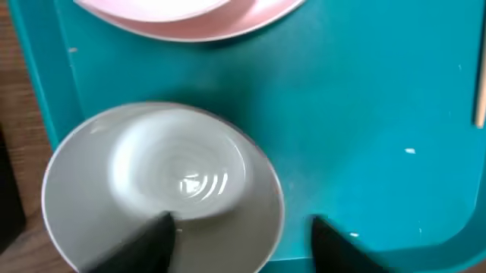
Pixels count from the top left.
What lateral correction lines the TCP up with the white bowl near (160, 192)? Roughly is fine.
2 inches to the left
